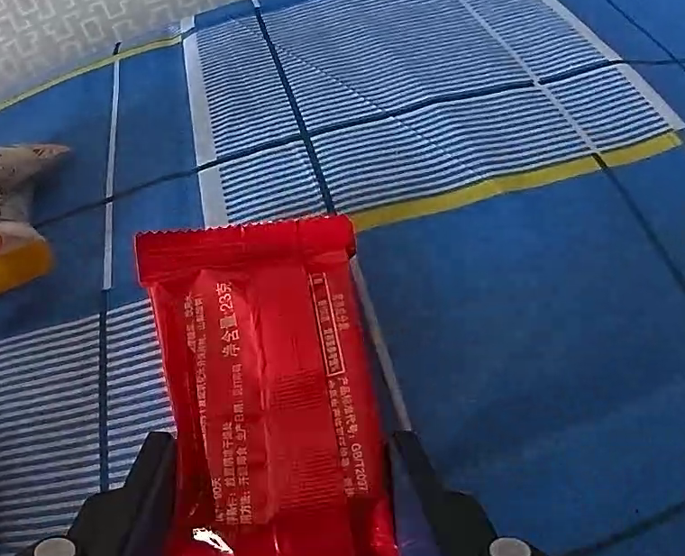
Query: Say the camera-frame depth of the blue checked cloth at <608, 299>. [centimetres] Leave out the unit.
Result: 14.4
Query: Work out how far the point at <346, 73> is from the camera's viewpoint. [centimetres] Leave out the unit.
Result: 21.8
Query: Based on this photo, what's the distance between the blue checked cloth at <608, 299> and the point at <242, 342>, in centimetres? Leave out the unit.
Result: 10.1
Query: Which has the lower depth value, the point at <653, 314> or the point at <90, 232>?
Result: point at <653, 314>
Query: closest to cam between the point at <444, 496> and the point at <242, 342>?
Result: point at <444, 496>
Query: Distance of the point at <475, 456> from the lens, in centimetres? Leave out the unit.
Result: 12.5
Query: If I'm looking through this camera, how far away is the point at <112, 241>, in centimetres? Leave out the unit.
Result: 18.2
